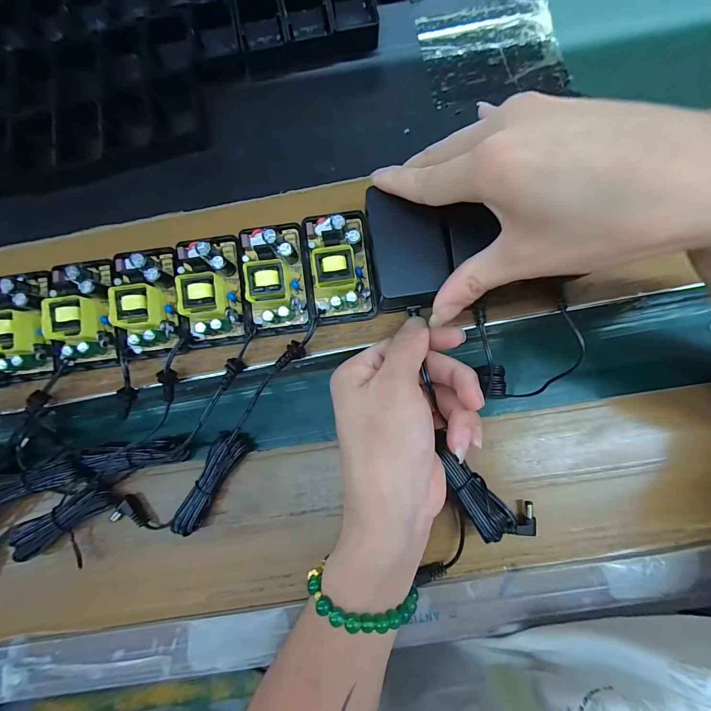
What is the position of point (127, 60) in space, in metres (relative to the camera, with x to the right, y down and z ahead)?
(-0.220, -0.285, 0.340)

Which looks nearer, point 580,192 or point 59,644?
point 580,192

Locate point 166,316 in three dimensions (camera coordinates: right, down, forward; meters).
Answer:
(-0.124, -0.026, 0.231)

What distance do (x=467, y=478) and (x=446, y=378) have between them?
2.93 inches

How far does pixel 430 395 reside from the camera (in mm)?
210

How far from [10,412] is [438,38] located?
493mm

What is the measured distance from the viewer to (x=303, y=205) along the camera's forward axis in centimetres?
24.8

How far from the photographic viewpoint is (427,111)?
0.327m

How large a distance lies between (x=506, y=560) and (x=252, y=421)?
0.220 m

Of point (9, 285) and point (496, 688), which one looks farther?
point (9, 285)

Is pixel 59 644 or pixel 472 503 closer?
pixel 472 503

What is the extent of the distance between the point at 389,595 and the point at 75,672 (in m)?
0.232

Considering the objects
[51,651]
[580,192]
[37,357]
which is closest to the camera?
[580,192]

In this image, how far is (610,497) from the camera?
0.820ft

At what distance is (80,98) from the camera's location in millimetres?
330

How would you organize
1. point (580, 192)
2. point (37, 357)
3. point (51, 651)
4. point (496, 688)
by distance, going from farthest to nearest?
point (51, 651) > point (37, 357) > point (496, 688) > point (580, 192)

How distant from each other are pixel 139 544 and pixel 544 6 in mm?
607

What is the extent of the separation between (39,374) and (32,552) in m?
0.135

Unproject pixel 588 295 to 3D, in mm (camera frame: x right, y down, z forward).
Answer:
(156, -40, 235)

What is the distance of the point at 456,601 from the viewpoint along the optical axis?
0.758ft

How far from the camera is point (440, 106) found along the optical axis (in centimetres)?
33.1

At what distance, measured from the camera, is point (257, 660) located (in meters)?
0.234

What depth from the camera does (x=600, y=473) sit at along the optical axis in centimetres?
25.2
